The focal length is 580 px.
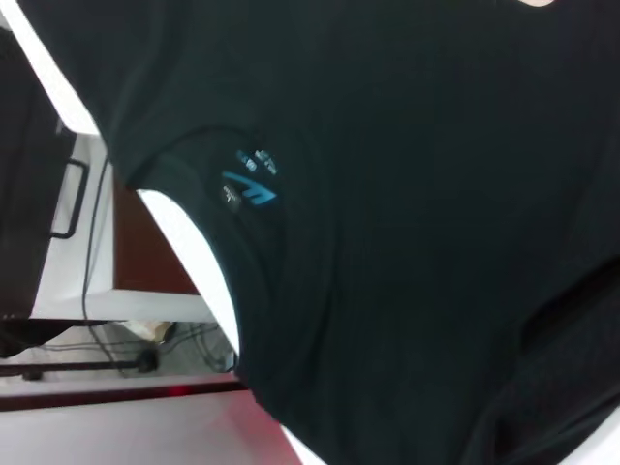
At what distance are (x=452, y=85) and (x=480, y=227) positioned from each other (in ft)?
0.222

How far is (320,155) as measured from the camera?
0.941ft

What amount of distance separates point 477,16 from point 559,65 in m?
0.046

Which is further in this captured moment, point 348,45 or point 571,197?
point 348,45

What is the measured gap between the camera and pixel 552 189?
0.240 meters

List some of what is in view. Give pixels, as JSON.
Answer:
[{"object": "blue neck label", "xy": [249, 184]}]

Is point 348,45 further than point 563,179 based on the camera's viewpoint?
Yes

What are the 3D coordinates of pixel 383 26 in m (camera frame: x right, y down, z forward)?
(0.033, -0.102, 0.290)

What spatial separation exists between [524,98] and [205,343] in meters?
0.811

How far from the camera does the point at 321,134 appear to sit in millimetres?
292

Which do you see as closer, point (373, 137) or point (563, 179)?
point (563, 179)

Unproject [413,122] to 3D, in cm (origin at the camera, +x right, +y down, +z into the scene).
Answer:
(4.5, -5.1, 27.0)

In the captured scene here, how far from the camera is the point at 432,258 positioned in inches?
9.87

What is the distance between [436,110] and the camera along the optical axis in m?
0.266

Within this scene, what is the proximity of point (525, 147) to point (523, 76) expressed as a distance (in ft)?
0.110

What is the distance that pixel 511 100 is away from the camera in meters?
0.255

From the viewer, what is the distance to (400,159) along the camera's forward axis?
0.268m

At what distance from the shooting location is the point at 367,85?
286mm
